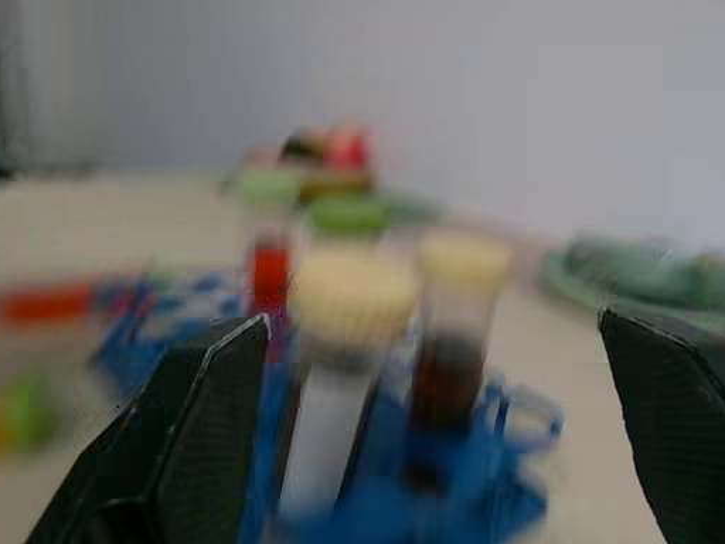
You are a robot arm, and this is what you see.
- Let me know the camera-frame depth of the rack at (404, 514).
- 163 mm
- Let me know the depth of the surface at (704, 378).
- 69 mm
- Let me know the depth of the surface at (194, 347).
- 78 mm
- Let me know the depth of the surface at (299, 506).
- 163 mm
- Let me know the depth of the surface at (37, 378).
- 300 mm
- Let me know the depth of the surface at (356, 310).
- 136 mm
